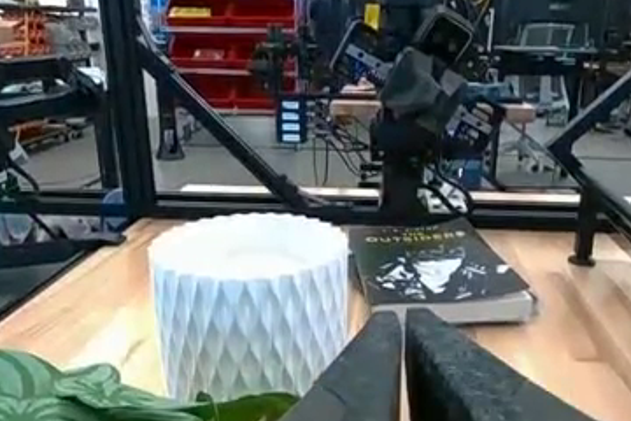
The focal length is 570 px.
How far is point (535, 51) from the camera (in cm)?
424.7
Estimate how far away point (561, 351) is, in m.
0.462
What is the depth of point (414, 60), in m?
0.545
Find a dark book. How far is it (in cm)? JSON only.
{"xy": [430, 267], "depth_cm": 56.7}
